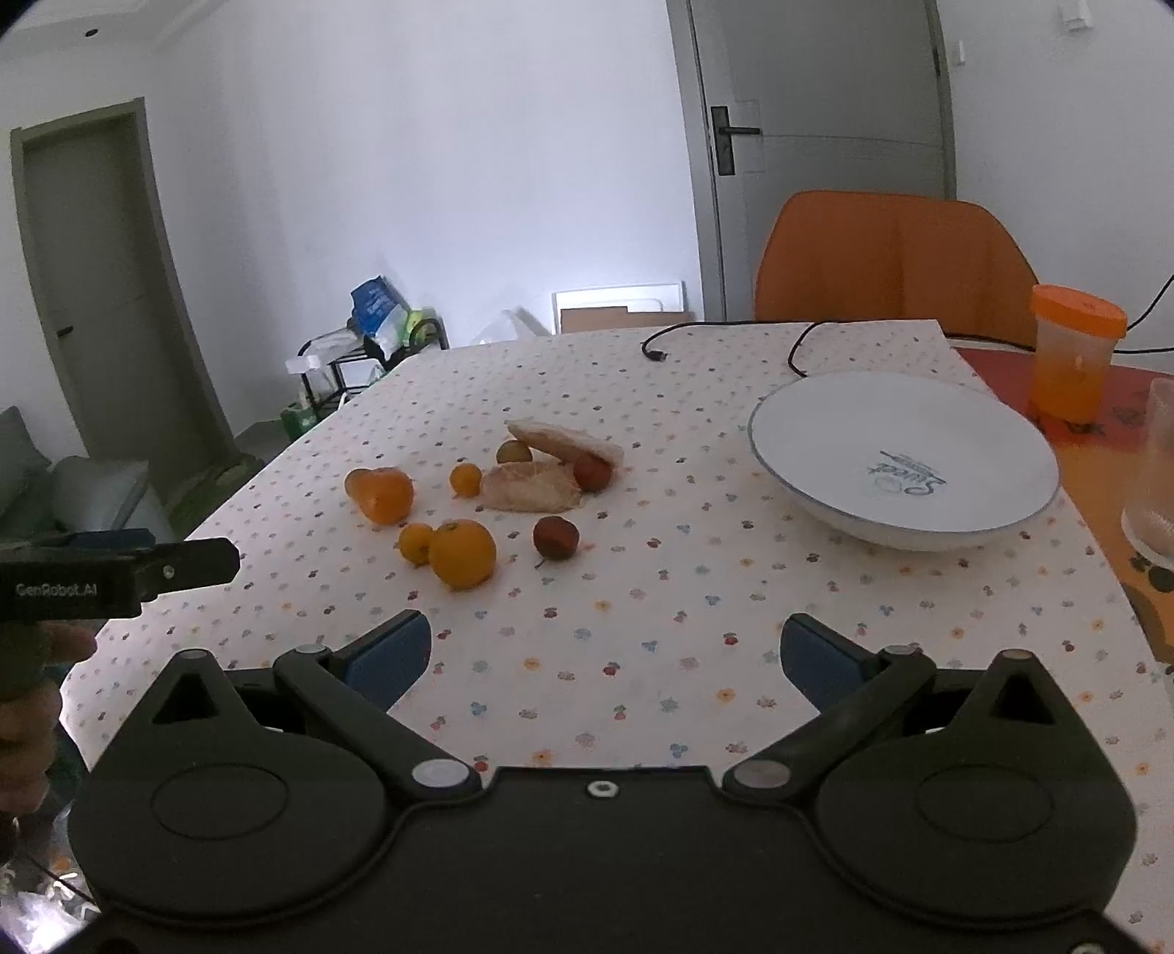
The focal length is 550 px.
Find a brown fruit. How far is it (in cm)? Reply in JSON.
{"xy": [556, 538], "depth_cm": 30.3}
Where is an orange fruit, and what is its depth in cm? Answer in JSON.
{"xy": [462, 555], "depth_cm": 29.1}
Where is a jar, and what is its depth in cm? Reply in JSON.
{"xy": [1070, 395], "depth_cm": 35.3}
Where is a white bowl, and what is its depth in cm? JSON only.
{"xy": [902, 461], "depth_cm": 33.7}
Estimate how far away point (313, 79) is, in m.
1.503
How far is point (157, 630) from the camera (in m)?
0.293
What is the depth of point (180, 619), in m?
0.301
